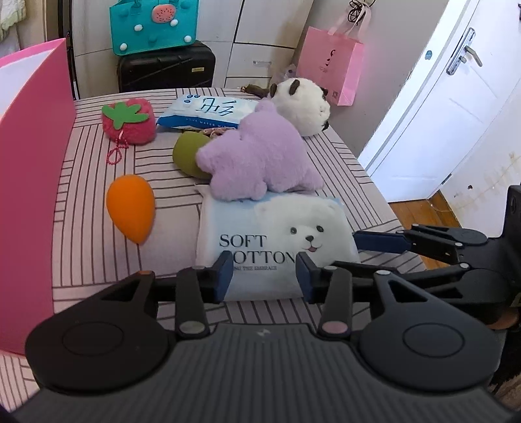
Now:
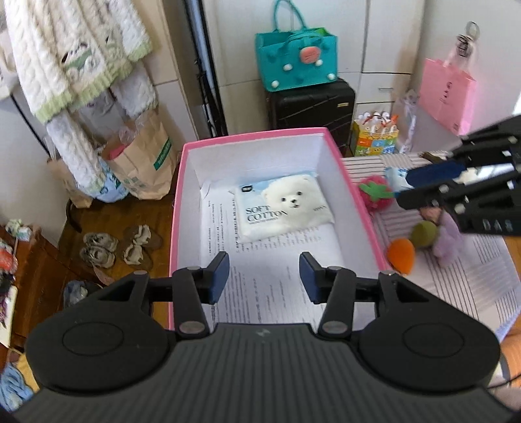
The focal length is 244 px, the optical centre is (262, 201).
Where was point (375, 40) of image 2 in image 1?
[255, 8]
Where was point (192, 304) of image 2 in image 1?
on the gripper
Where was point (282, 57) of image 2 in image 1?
[134, 16]
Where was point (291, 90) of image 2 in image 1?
[142, 53]
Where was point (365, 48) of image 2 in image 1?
[241, 16]
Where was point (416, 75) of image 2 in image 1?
[299, 48]
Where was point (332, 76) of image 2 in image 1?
[189, 39]
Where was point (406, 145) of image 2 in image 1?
hidden
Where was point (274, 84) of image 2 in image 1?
[123, 46]
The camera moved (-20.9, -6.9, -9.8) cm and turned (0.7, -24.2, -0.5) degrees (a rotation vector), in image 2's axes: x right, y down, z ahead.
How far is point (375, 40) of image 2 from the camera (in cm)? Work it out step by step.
In image 1: (255, 8)
Lens distortion: too large to triangulate
Depth ≈ 82.6 cm
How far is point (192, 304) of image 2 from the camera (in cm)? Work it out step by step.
In image 1: it moves with the camera, so can't triangulate
Depth ≈ 7.2 cm
